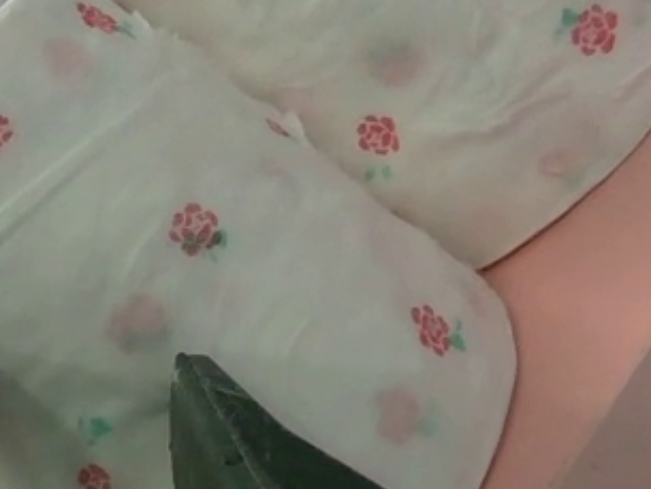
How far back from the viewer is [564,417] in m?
0.161

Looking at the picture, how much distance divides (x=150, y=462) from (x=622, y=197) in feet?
0.332

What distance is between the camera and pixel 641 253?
174mm

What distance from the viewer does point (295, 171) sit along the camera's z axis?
0.180 meters

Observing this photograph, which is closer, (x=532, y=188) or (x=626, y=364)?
(x=626, y=364)

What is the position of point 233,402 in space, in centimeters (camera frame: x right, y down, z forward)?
(-1.1, 2.0, 11.6)

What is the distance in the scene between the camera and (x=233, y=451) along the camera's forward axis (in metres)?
0.099

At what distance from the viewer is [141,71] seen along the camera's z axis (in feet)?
0.555

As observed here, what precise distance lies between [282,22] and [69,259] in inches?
2.82

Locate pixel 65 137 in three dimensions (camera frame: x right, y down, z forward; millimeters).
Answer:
(-44, -19, 155)

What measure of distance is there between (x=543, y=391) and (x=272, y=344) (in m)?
0.046

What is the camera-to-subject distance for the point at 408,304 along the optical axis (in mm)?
175

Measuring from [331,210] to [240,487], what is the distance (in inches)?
3.70

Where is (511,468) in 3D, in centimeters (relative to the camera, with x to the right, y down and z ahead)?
(2.9, 3.7, 16.4)

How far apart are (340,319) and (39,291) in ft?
0.175

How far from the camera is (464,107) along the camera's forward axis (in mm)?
201

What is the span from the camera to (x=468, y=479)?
0.166 metres

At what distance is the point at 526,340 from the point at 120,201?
0.258 ft

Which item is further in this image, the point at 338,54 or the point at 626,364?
the point at 338,54

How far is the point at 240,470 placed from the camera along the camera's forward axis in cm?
9.3
